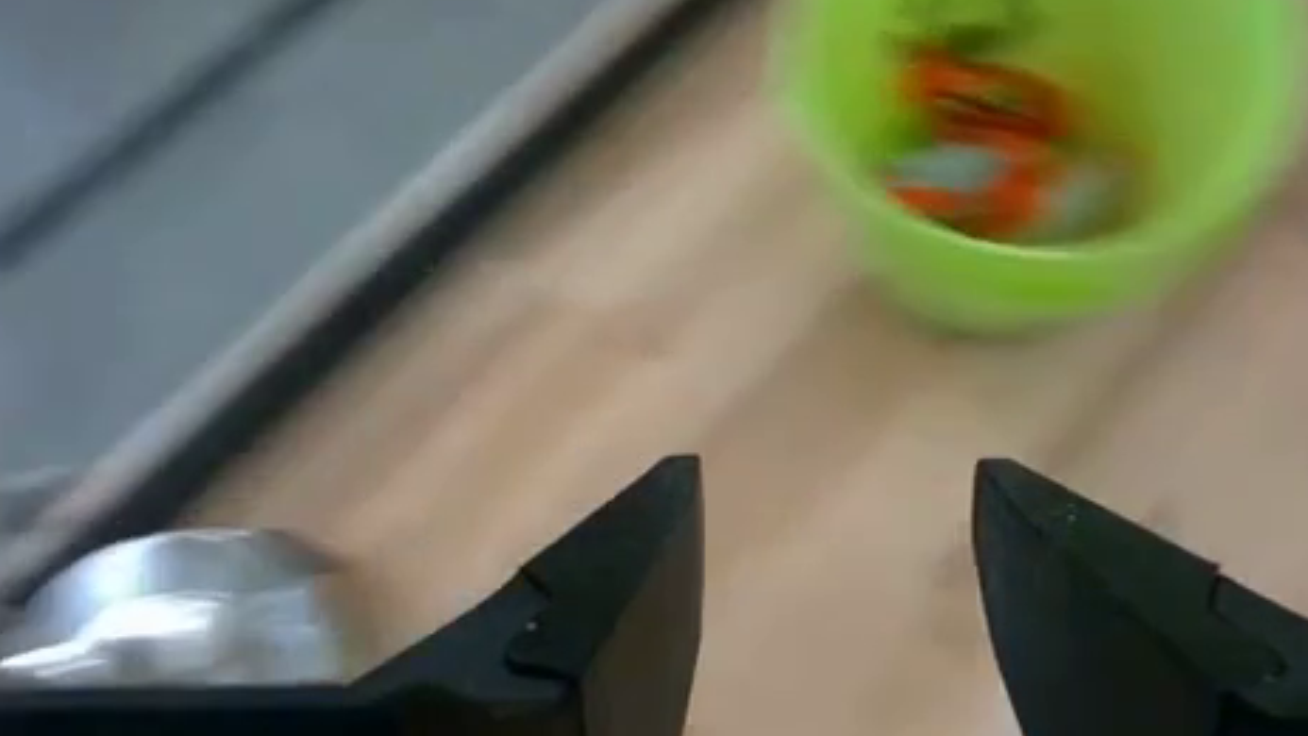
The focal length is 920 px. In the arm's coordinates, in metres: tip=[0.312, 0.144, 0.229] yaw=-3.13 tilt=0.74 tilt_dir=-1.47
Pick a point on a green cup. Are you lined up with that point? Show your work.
Green cup: pixel (1048, 75)
Where the gripper would land if lowered straight down: (844, 638)
Offset right in the image: about 0.090 m
Offset up in the image: about 0.212 m
Image right, in the arm's axes = (cos(yaw), sin(yaw)) = (cos(-3.13), sin(-3.13)) = (-1.000, -0.012)
Image up, in the arm's axes = (-sin(yaw), cos(yaw)) = (0.012, -1.000)
Move = offset right * image right + offset up * image up = 0.090 * (-1.000, -0.012) + 0.212 * (0.012, -1.000) = (-0.087, -0.213) m
New position = tip + move = (0.312, 0.144) + (-0.087, -0.213) = (0.225, -0.069) m
Length of the move = sqrt((-0.087)^2 + (-0.213)^2) = 0.230 m
Lined up (within 0.02 m)? 0.230 >= 0.02, so no
